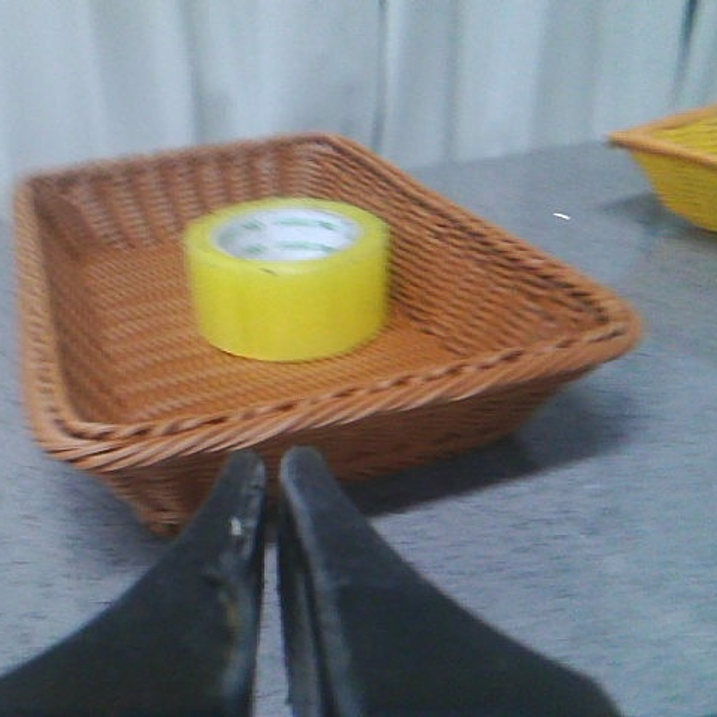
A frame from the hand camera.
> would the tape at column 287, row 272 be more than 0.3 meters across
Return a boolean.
False
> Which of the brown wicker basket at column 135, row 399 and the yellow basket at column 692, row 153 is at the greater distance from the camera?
The yellow basket
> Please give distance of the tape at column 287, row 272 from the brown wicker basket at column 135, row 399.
0.09 meters
